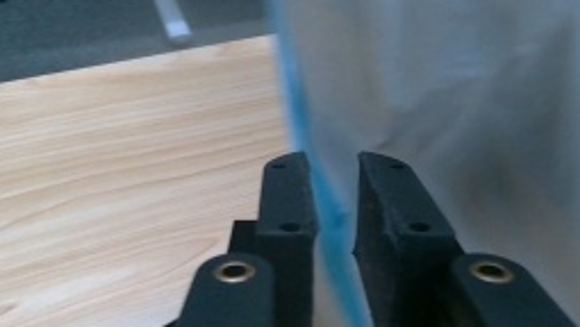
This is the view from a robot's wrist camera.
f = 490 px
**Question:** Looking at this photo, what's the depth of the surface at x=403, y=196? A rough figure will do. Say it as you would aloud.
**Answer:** nine centimetres

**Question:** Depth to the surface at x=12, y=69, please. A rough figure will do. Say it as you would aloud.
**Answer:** one hundred thirty-five centimetres

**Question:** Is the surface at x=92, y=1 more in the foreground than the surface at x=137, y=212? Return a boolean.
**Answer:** false

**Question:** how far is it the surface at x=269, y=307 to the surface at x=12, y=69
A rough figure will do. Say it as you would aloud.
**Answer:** one hundred fifty-two centimetres

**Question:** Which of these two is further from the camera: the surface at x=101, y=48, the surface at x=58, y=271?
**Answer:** the surface at x=101, y=48

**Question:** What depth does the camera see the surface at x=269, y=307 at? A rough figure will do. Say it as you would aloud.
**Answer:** six centimetres

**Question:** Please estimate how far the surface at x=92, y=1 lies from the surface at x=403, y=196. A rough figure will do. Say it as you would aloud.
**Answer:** one hundred seventy-seven centimetres

